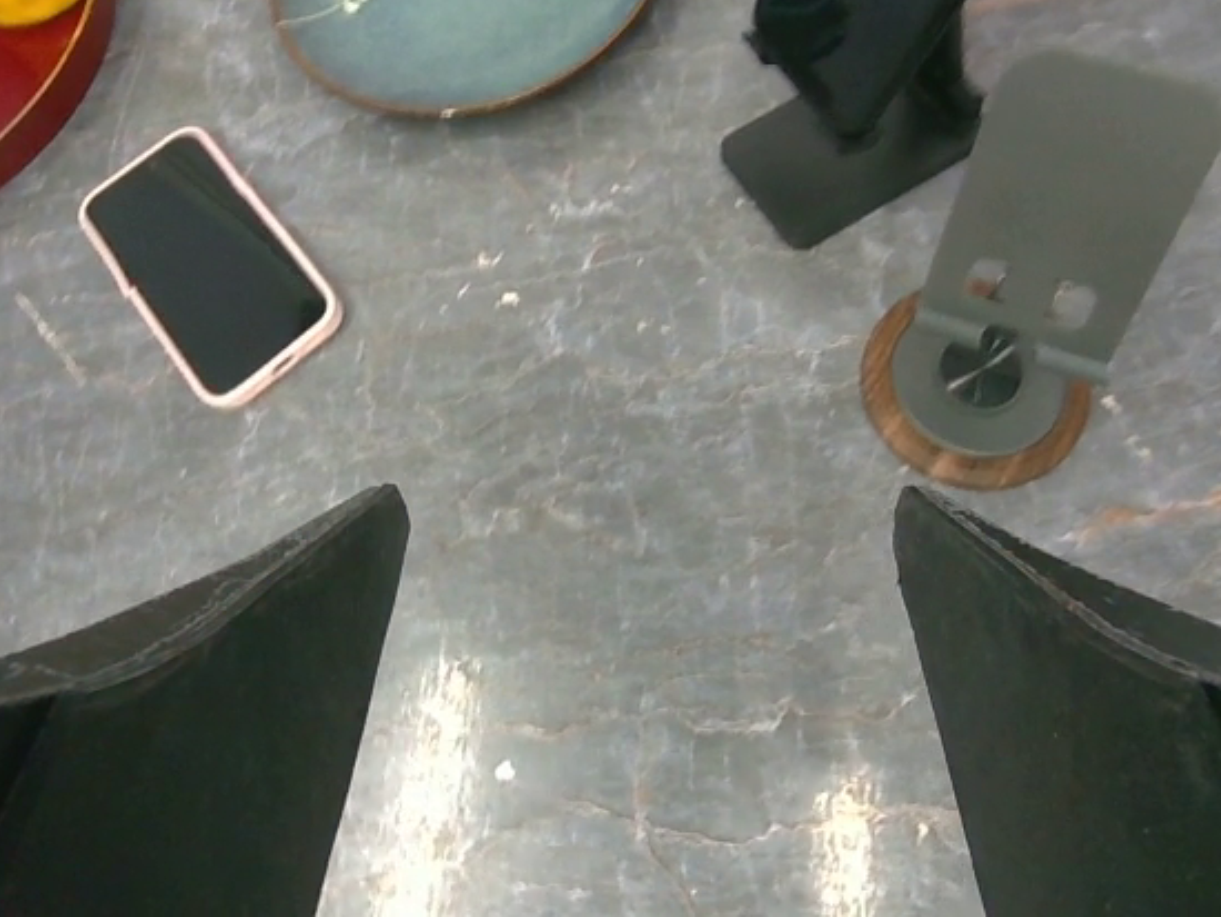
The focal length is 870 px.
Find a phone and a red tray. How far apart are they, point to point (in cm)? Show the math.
Phone: at (234, 300), depth ≈ 40.7 cm
Red tray: at (23, 78), depth ≈ 47.8 cm
Difference in the image plane ≈ 20.2 cm
Depth difference = 47.8 - 40.7 = 7.1 cm
Distance = √(difference in the image plane² + depth difference²) = √(20.2² + 7.1²) = 21.4 cm
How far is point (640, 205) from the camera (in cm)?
41.7
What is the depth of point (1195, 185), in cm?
26.2
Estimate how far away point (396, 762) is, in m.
0.338
